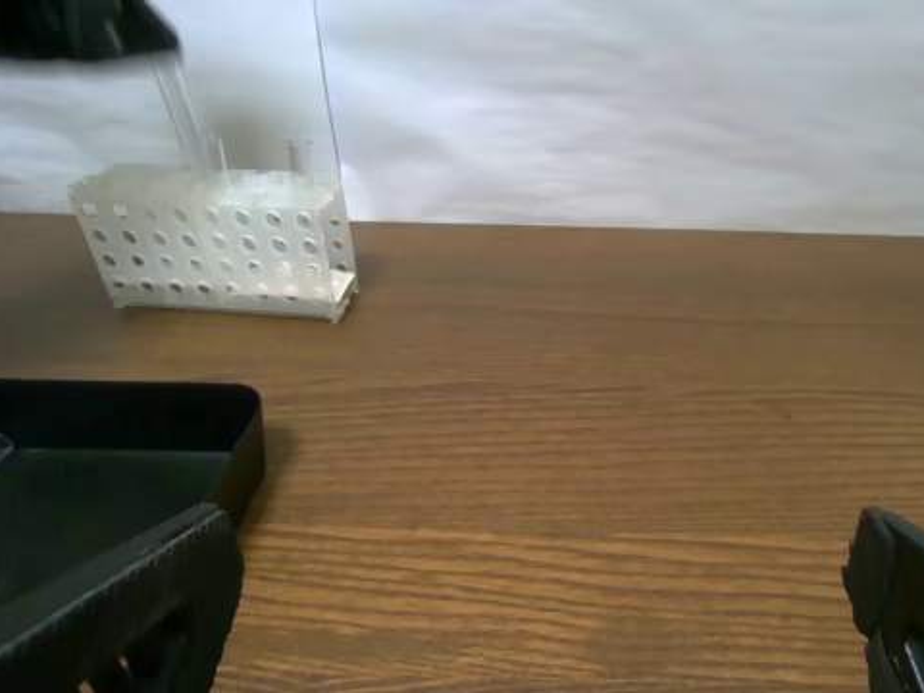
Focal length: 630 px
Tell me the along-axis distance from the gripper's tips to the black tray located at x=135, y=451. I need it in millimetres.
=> 201
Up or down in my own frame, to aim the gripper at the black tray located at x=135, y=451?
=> down
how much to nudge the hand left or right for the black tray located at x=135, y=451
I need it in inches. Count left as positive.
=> +9.0
